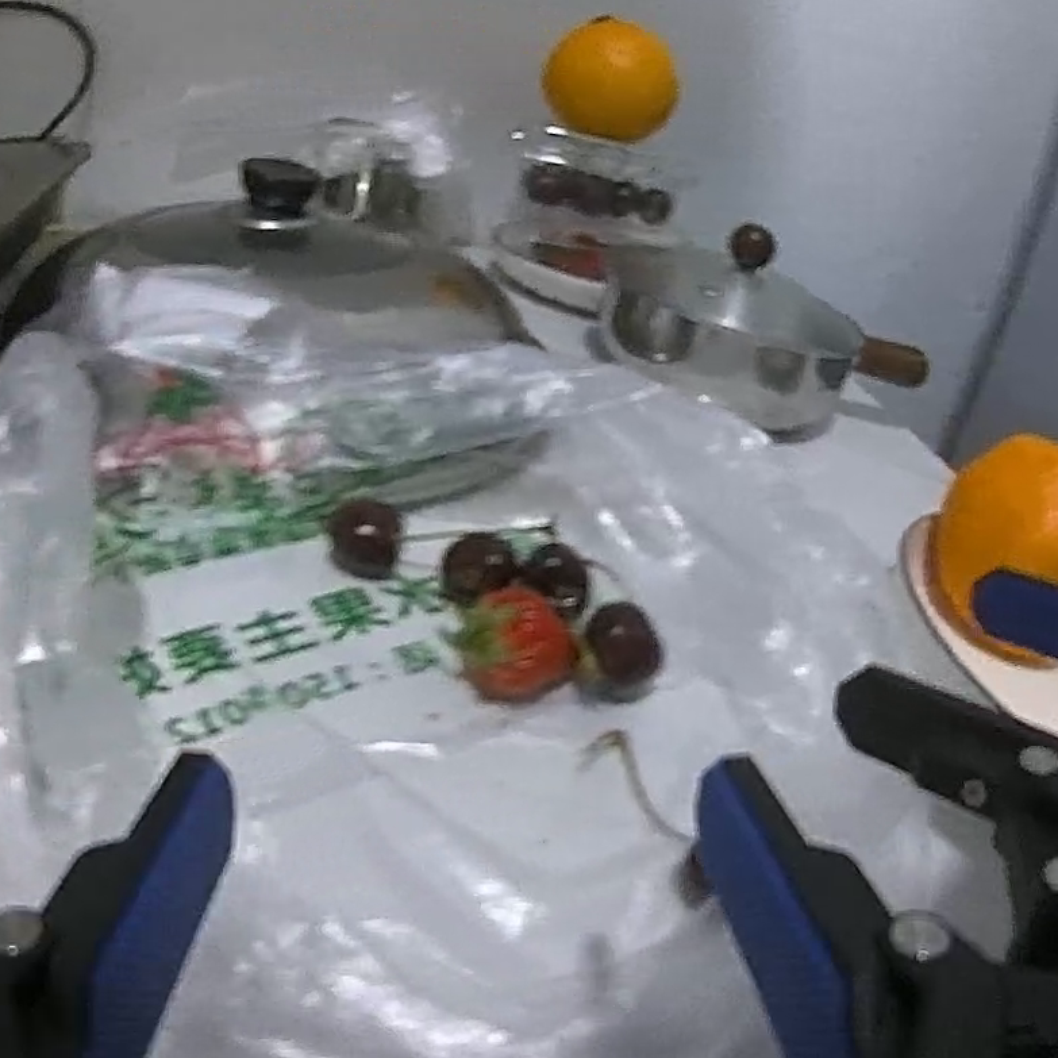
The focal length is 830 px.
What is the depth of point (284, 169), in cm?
38.1
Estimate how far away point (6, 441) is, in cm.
19.1
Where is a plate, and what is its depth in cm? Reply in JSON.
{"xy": [1053, 701], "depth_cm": 28.6}
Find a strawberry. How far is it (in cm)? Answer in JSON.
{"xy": [512, 641], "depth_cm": 24.1}
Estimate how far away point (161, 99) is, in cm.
56.2
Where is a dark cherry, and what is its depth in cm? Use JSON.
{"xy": [362, 524], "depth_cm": 28.6}
